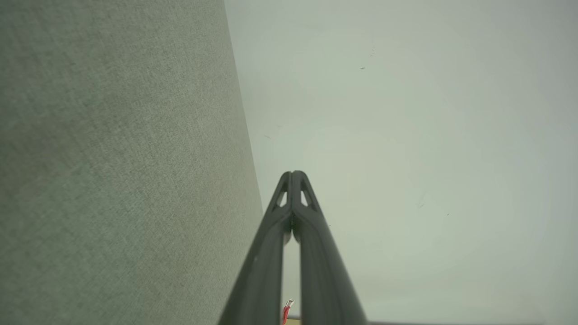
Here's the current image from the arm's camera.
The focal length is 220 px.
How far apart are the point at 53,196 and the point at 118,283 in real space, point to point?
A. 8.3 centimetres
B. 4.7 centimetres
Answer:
A
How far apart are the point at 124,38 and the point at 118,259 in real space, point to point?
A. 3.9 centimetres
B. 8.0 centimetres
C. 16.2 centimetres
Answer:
C
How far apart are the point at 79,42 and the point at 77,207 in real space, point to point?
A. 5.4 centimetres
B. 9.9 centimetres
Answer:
B
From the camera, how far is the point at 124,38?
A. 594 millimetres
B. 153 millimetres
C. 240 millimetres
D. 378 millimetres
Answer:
B
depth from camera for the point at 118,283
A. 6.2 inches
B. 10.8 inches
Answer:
A
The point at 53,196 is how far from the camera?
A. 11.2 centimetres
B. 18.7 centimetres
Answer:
A
